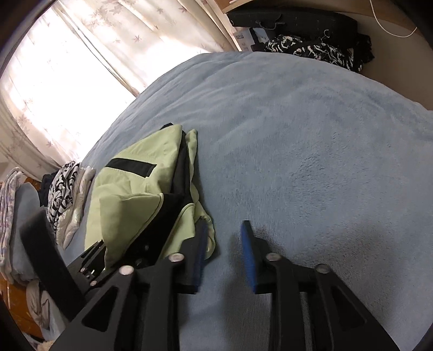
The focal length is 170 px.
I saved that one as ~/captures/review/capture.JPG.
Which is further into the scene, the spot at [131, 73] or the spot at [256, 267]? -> spot at [131, 73]
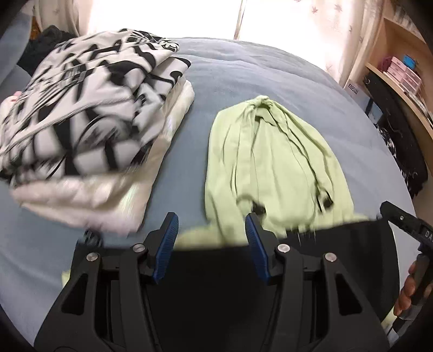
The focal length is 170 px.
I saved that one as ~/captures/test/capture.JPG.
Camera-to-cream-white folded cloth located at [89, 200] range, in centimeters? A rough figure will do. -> 13
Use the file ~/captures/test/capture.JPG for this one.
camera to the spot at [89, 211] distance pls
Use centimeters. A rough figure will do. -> 14
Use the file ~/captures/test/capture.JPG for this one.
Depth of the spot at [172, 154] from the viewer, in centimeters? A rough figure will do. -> 25
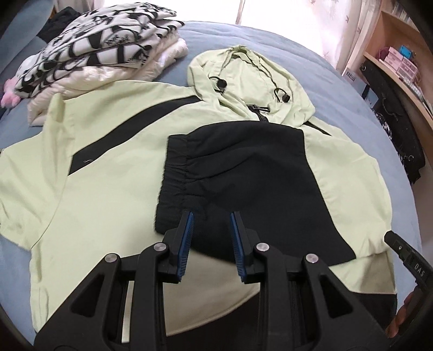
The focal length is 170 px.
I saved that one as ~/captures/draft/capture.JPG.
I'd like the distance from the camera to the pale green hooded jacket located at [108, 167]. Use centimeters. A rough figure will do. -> 17
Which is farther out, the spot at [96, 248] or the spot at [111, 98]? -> spot at [111, 98]
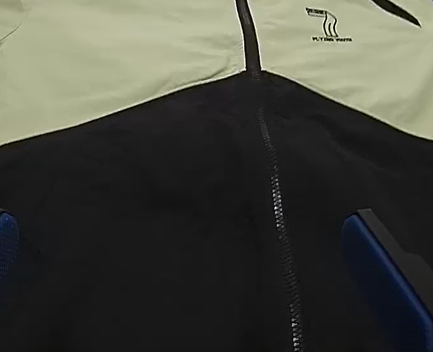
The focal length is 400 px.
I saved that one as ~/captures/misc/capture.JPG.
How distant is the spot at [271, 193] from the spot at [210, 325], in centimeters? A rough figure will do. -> 12
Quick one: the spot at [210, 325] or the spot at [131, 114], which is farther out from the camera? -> spot at [131, 114]
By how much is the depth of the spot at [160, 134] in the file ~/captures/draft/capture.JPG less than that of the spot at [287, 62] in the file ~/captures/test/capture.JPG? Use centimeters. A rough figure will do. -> 42
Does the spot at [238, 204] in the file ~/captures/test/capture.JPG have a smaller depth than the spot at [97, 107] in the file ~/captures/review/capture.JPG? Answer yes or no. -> yes
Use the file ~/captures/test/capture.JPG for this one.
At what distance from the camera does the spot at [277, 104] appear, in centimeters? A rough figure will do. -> 33
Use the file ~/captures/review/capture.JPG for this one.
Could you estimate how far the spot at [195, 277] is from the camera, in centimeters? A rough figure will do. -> 6
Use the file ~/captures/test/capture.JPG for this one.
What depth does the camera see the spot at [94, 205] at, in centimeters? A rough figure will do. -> 14
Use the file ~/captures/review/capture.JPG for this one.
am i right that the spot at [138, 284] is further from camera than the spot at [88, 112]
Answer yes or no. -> no
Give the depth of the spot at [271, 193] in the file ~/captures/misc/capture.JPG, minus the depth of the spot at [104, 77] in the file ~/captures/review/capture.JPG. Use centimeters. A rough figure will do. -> -70
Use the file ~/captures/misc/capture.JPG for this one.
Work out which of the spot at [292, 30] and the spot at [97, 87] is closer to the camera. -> spot at [97, 87]
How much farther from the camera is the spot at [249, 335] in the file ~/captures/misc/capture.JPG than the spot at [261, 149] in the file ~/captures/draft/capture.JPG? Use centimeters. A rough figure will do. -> 5
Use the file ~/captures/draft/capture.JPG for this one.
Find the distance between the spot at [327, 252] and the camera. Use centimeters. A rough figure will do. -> 15
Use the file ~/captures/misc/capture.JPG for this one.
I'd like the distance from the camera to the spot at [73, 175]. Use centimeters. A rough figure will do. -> 31
